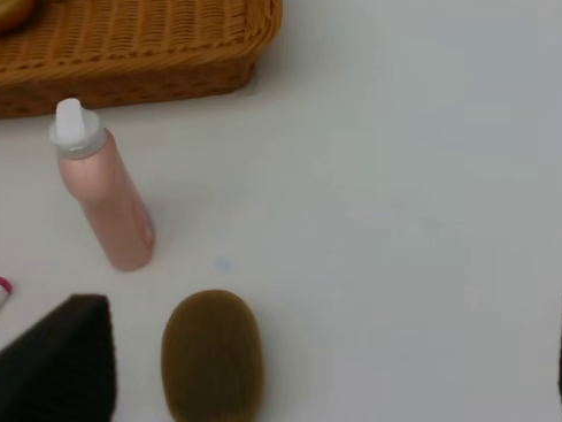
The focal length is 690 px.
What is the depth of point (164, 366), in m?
0.36
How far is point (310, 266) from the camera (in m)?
0.43
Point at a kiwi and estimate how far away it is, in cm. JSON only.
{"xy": [212, 354], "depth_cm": 36.5}
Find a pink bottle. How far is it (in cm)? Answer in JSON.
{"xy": [105, 198], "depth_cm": 38.8}
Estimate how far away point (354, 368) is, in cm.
38.9
